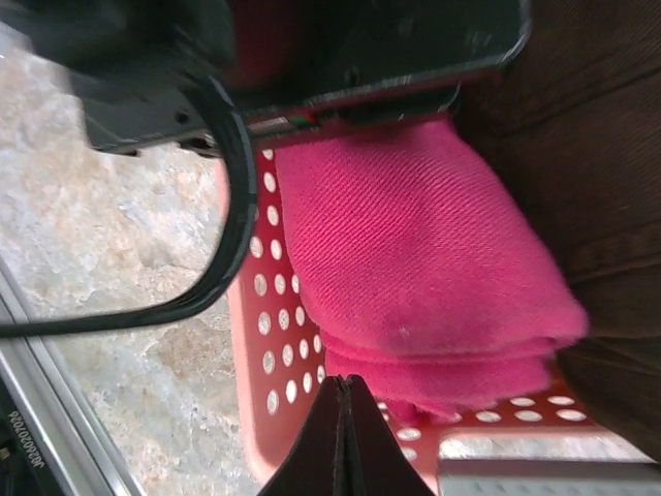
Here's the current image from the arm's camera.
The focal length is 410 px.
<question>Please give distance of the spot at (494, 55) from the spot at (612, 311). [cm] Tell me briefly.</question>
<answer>Best guess: 8 centimeters.</answer>
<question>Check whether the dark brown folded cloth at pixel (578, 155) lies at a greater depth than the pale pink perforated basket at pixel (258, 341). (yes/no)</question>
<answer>no</answer>
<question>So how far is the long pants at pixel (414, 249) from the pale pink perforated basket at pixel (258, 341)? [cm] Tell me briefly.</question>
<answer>That's roughly 7 centimeters.</answer>
